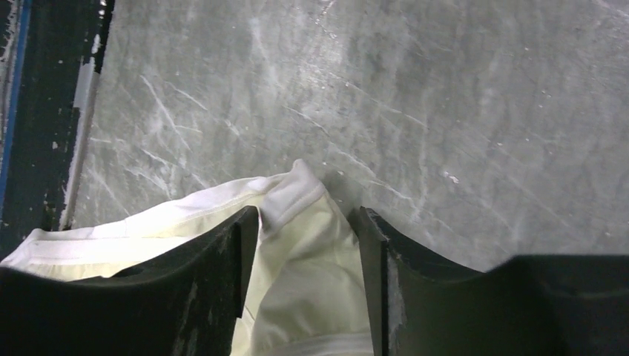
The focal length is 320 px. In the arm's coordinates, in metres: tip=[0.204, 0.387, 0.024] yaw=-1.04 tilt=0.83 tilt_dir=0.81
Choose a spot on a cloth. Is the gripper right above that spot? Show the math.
Cloth: at (304, 319)
Where the gripper would land: (307, 216)
Offset right in the image ≈ 0.003 m
Offset up in the image ≈ -0.041 m
Image right, in the arm's axes = (cos(yaw), sin(yaw)) = (cos(-1.04), sin(-1.04)) = (0.506, -0.862)
Image up, in the arm's axes = (-sin(yaw), cos(yaw)) = (0.862, 0.506)
Move = offset right * image right + offset up * image up = 0.003 * (0.506, -0.862) + (-0.041) * (0.862, 0.506) = (-0.034, -0.023) m
New position = tip + move = (0.204, 0.387) + (-0.034, -0.023) = (0.170, 0.364) m
Distance to move = sqrt((-0.034)^2 + (-0.023)^2) = 0.041 m
Lined up (within 0.02 m)? 0.041 >= 0.02, so no
